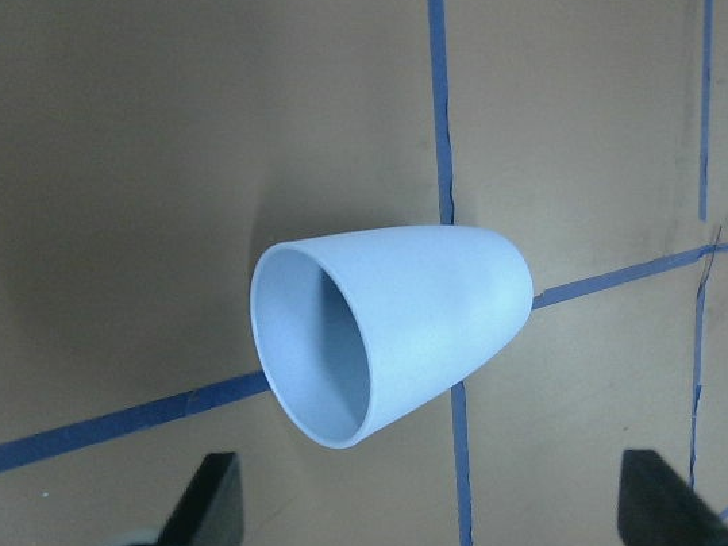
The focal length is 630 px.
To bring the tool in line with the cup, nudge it left.
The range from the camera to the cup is twenty-one centimetres.
